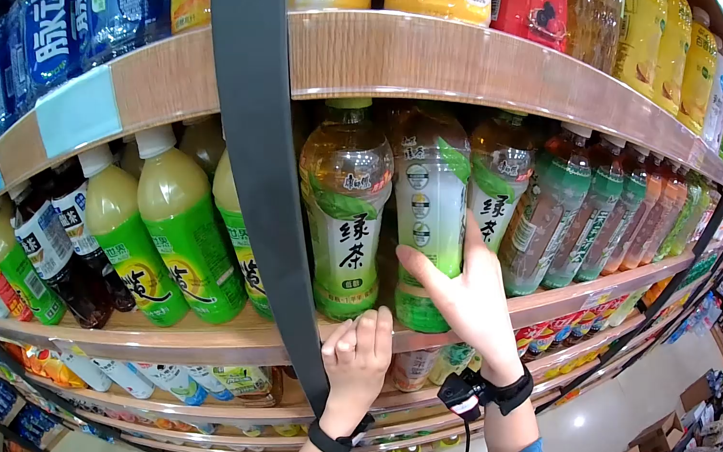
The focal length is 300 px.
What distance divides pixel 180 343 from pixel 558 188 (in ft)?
1.25

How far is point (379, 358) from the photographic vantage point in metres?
0.25

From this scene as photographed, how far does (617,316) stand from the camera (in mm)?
492

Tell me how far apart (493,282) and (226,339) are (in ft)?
0.81

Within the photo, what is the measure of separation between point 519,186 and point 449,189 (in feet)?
0.24

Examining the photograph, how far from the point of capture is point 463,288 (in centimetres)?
21.2

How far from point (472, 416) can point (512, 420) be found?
4.5 cm

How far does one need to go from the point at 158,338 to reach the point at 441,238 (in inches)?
11.57

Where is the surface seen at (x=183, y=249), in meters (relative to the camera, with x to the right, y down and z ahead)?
(-0.142, 0.016, 0.206)

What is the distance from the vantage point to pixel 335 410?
10.64 inches

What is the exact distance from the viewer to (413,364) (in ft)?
1.24

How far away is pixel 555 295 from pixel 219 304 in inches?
15.04

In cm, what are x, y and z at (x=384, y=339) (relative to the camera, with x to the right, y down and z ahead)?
(2.0, 10.0, 24.7)

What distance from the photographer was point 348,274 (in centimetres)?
24.1

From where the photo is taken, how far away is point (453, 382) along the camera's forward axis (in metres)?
0.24

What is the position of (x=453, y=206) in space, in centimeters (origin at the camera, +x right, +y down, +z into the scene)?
(7.0, -1.5, 21.9)

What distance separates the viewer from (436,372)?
0.43 meters

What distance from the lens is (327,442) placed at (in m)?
0.26
